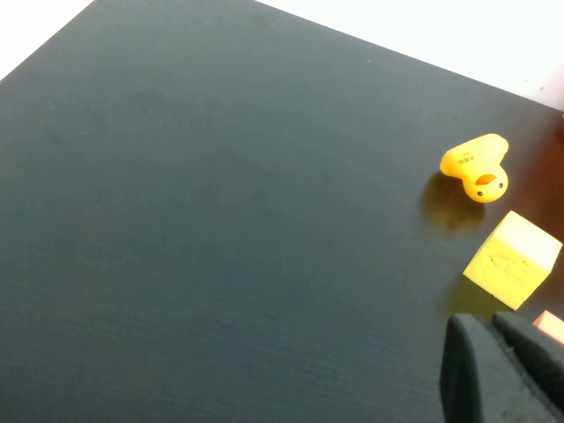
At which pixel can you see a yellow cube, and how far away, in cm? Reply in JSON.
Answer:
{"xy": [513, 261], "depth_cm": 30.9}

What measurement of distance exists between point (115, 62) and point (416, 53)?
325 millimetres

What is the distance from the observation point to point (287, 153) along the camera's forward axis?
375mm

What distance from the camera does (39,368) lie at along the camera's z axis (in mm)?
215

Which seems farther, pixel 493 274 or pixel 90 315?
pixel 493 274

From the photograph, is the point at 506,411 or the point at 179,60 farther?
the point at 179,60

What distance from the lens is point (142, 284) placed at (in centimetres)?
25.8

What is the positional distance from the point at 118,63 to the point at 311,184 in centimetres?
17.2

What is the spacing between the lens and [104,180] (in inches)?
11.91

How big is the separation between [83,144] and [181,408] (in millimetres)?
176

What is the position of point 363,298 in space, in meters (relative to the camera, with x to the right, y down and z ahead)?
(0.047, 0.044, 0.294)

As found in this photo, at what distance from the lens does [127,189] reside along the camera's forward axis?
0.302m

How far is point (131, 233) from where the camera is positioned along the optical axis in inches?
11.01

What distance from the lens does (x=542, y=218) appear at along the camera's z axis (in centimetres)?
41.1

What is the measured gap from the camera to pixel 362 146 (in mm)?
411

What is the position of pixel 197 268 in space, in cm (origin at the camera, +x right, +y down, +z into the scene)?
(-4.2, 2.5, 27.5)

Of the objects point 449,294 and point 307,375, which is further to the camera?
point 449,294

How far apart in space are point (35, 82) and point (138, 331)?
20.3 centimetres
